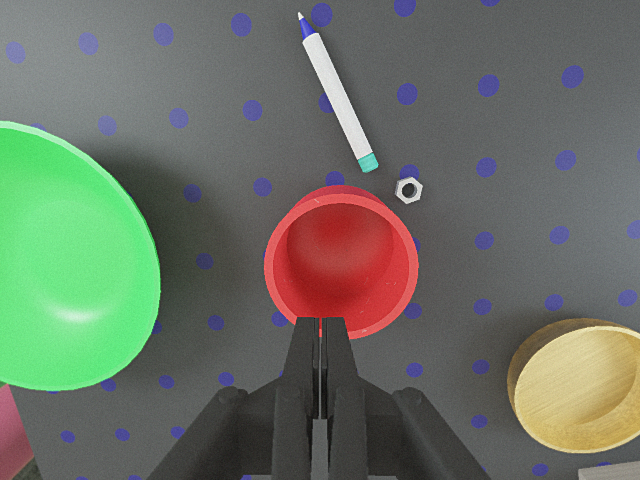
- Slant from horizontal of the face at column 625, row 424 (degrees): 82
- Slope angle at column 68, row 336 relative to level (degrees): 43
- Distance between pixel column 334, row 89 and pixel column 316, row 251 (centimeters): 9
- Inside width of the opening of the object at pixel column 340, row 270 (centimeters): 6
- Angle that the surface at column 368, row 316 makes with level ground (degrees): 90
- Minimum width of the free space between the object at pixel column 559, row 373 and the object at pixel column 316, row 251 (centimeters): 9
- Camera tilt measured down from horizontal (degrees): 76
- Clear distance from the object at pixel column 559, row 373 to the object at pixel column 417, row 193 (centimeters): 11
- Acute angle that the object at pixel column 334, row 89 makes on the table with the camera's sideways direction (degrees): 63
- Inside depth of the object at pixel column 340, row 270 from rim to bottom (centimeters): 4
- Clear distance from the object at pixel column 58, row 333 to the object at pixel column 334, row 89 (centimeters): 11
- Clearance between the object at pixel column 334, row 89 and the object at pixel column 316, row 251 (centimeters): 1
